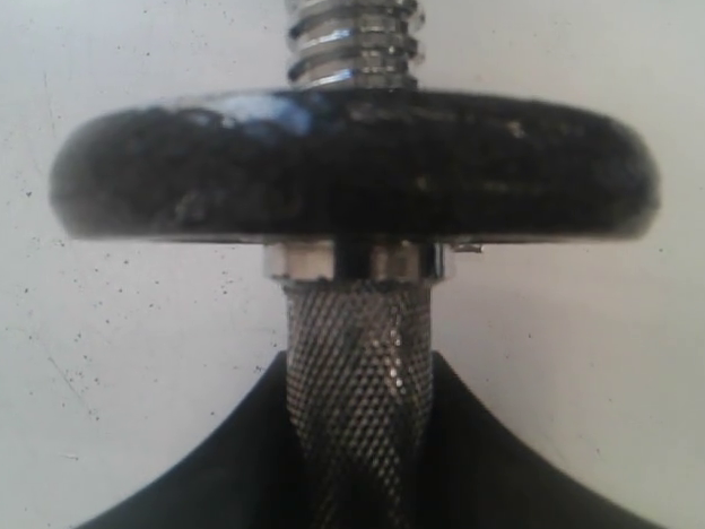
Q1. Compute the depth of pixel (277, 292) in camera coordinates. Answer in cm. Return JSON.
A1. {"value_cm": 14.4}

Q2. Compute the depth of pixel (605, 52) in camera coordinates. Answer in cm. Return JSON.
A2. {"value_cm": 19.1}

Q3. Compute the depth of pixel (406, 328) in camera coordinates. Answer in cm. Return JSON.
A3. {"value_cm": 8.3}

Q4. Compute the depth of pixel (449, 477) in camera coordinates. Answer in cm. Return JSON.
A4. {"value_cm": 7.9}

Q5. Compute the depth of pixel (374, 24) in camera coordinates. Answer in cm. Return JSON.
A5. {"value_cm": 8.0}

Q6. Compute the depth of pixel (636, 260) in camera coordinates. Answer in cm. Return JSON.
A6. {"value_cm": 17.5}

